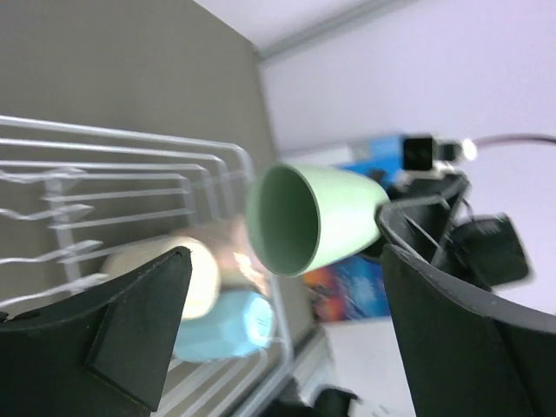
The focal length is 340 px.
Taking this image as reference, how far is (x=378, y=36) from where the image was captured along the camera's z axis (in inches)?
30.04

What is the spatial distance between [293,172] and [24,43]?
32.9cm

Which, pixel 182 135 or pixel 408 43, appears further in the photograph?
pixel 408 43

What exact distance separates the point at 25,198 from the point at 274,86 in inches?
26.47

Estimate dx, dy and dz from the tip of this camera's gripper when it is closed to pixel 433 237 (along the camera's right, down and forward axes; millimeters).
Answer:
(131, 6, 146)

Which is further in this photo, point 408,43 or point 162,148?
point 408,43

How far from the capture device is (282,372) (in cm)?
64.9

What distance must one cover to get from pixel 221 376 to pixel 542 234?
2.144ft

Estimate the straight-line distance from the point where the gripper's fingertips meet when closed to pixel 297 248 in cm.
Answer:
11.4

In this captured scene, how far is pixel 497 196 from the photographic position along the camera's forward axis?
68.9 centimetres

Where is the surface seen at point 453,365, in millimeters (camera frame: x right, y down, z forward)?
(43, 39, 84)

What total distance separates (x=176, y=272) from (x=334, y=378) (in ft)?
2.763

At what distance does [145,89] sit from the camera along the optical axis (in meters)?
0.485

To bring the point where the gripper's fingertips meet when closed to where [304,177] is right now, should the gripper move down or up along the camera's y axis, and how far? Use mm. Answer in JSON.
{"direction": "up", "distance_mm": 39}

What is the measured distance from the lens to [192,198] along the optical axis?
52.5 cm

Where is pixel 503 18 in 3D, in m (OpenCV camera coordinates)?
(0.438, -0.377, 0.665)

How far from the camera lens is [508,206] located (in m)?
0.681

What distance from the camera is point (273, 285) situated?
674mm

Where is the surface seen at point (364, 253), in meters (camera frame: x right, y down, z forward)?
(0.081, 0.044, 0.336)

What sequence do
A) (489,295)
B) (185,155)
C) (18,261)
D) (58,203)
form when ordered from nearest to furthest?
(489,295)
(18,261)
(58,203)
(185,155)

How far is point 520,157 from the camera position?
66.7 centimetres

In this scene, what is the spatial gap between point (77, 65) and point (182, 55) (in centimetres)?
21.9

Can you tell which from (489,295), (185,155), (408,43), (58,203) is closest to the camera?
(489,295)

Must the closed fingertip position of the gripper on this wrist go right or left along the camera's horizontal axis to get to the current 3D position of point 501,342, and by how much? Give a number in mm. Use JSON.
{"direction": "right", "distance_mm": 41}

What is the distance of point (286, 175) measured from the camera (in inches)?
9.52

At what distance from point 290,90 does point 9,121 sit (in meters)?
0.642

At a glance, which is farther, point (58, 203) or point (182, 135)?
point (182, 135)
